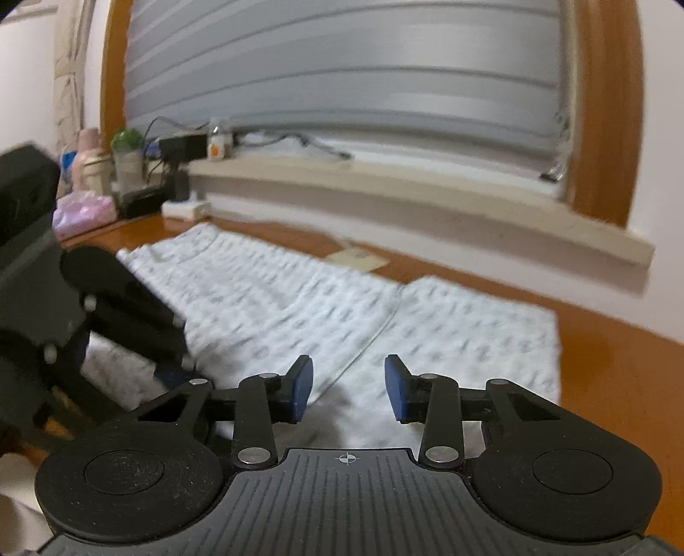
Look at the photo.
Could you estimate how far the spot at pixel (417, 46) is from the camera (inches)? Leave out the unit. 15
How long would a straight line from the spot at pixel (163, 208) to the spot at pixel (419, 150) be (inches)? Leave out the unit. 21
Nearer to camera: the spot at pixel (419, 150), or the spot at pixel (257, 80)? spot at pixel (419, 150)
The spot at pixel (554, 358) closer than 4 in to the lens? Nope
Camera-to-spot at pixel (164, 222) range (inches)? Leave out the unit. 22
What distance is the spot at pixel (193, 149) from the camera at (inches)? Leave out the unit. 22
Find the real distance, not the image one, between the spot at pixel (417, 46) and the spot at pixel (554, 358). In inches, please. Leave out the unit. 18
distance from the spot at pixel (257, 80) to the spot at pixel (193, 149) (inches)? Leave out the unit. 8
